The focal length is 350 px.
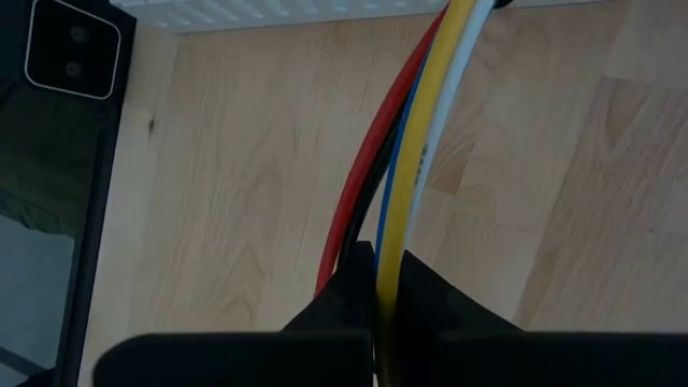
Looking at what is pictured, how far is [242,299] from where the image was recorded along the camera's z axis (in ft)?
0.674

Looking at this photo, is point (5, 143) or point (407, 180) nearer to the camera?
point (407, 180)

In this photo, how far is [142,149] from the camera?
214 millimetres

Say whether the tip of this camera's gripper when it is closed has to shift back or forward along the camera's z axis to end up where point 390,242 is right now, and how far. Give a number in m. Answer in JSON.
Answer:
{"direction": "back", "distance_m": 0.036}

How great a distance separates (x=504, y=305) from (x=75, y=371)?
286 millimetres

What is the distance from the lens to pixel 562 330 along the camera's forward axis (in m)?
0.164

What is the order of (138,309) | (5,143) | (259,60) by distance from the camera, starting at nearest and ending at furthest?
(259,60) < (138,309) < (5,143)

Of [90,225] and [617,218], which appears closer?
[617,218]

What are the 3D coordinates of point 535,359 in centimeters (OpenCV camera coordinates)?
(1.9, 1.7, 3.5)

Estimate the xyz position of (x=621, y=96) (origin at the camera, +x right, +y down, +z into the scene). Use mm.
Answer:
(120, -44, 151)

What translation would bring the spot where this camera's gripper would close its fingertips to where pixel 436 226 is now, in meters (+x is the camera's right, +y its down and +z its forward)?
(0.034, -0.004, 0.066)

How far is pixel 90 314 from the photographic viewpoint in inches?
9.27

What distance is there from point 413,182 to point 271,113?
13.9 centimetres

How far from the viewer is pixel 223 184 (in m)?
0.203

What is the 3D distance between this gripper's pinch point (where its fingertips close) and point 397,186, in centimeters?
4.2

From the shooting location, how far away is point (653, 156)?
0.150 meters

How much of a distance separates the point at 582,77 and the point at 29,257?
135.2cm

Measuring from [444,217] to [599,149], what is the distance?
7.4 cm

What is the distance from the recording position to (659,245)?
15.2 centimetres

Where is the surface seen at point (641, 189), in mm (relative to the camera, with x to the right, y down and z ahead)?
(129, -3, 152)

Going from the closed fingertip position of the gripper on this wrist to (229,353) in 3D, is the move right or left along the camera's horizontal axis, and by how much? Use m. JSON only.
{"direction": "left", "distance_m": 0.023}

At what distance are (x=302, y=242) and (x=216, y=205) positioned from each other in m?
0.057

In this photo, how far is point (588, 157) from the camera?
0.513 ft

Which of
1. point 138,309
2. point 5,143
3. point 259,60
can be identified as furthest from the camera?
point 5,143

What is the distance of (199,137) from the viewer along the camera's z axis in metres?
0.204

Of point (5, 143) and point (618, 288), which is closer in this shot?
point (618, 288)

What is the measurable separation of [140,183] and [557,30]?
24.2 centimetres
